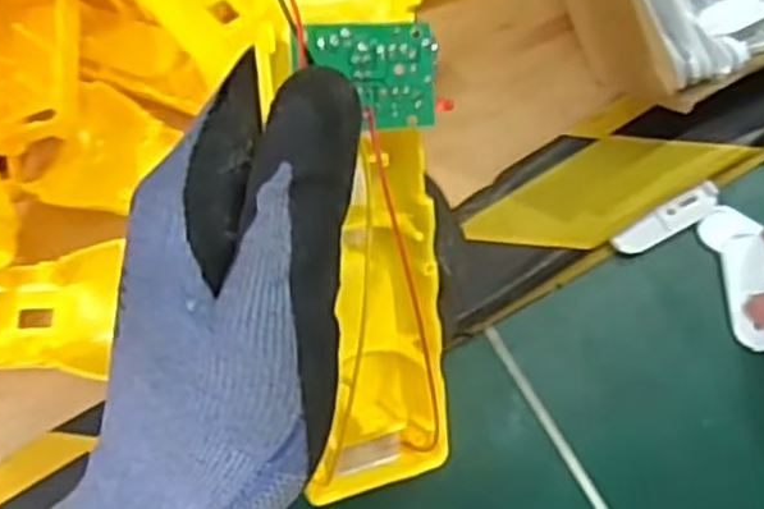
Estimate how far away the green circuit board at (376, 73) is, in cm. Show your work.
Edge pixels: (308, 58), (437, 58)
True size ≈ 3.1 cm
Size in the image = 437 - 308 = 129 px
Focal length ≈ 900 px
Distance = focal length × true size / size in the image = 900 × 3.1 / 129 = 21.6 cm
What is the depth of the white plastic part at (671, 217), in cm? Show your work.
Edge pixels: (615, 250), (718, 191)
True size ≈ 5.1 cm
Size in the image = √((718 - 615)² + (250 - 191)²) = 119 px
Distance = focal length × true size / size in the image = 900 × 5.1 / 119 = 38.6 cm
